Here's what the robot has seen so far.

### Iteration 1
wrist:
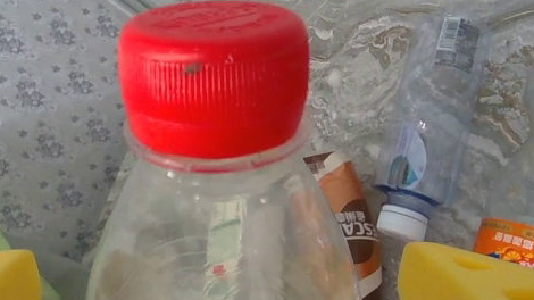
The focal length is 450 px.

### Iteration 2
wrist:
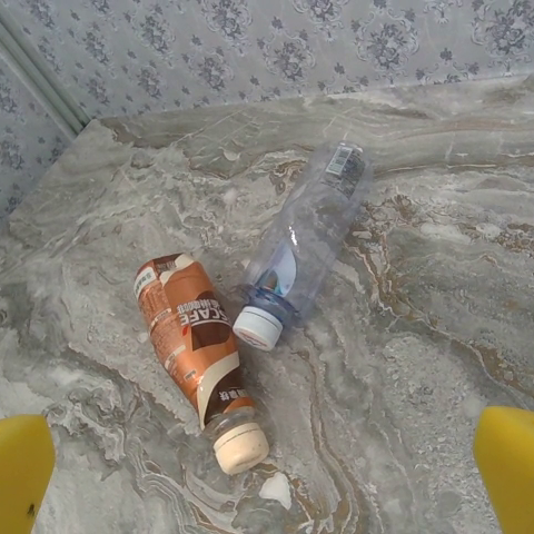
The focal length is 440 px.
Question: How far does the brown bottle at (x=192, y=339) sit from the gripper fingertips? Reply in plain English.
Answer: From the fingertips, the distance to the brown bottle at (x=192, y=339) comes to 0.203 m.

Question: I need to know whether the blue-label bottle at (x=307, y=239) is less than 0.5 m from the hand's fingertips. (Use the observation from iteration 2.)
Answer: yes

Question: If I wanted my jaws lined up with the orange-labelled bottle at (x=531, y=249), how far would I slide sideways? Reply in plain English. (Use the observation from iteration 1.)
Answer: Measured sideways from the fingers, the position of the orange-labelled bottle at (x=531, y=249) is 0.160 m to the right.

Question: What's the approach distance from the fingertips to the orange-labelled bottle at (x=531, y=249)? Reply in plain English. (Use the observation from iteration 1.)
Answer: The forward offset of the orange-labelled bottle at (x=531, y=249) from the gripper's fingertips along the gripper's axis is 0.099 m.

